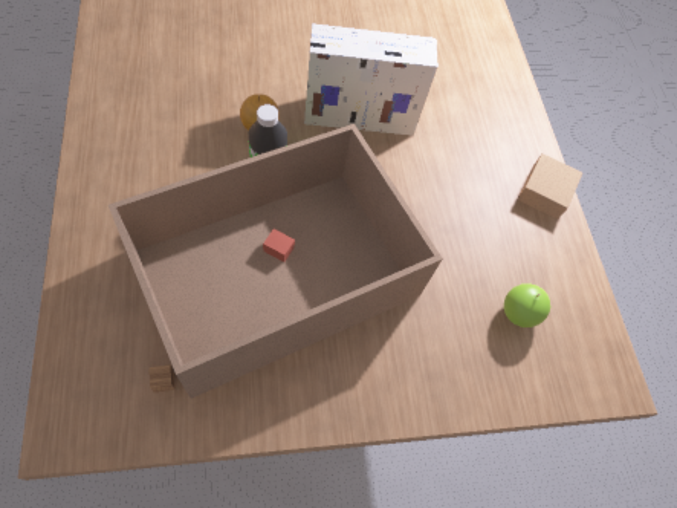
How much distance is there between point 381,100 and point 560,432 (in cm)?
122.2

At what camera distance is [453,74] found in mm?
1072

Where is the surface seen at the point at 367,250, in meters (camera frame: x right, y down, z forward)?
(0.046, -0.006, 0.845)

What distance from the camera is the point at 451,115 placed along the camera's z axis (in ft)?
3.335

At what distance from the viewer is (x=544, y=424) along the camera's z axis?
0.739m

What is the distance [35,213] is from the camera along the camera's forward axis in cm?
174.3

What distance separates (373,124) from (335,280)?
1.050 feet

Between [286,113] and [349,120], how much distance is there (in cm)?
11.8

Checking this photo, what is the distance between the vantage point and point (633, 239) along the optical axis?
1980 mm

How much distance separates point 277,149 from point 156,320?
30.9 cm

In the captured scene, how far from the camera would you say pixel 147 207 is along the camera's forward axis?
0.726 m

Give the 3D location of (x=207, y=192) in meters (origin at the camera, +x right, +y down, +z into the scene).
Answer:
(-0.194, -0.090, 0.763)

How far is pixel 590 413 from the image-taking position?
75.4cm

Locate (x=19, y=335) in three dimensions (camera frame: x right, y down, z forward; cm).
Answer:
(-97.1, 24.8, 153.3)

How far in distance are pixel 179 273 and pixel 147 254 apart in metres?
0.060

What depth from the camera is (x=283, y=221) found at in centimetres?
85.3

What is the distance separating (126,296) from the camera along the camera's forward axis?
76.1 cm

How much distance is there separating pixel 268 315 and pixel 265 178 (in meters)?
0.212

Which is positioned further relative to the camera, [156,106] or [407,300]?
[156,106]
